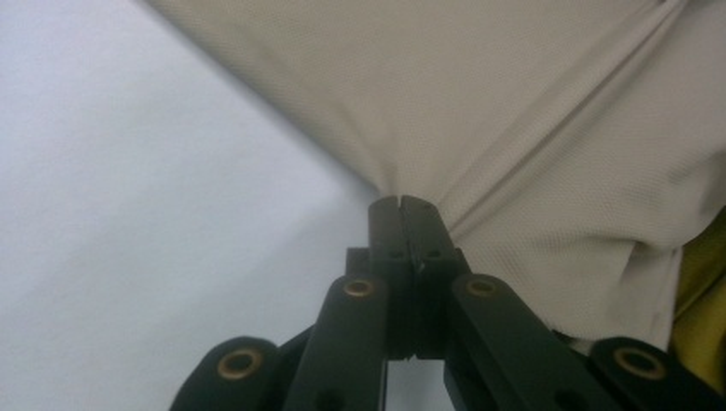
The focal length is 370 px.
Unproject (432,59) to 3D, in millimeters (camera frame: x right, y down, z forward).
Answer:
(26, -53, 136)

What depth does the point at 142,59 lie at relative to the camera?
126 millimetres

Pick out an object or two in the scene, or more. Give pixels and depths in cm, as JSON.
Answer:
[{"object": "beige fabric", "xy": [514, 129], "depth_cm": 12.3}]

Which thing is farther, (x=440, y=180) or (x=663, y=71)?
(x=663, y=71)

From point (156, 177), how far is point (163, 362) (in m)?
0.05

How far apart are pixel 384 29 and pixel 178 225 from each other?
96 millimetres

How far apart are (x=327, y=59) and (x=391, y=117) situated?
0.03 meters

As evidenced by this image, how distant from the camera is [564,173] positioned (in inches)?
4.86

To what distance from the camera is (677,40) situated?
0.501 ft

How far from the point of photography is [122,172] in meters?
0.11

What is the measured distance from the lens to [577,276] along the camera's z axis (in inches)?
4.59

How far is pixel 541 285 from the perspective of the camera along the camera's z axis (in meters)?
0.11

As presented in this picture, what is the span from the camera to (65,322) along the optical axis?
0.328 feet

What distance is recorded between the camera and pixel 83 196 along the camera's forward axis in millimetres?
109

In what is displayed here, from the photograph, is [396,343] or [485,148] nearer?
[396,343]

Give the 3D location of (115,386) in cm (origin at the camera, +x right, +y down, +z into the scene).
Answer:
(-6.6, 4.9, 9.8)

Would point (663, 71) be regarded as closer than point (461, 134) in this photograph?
No
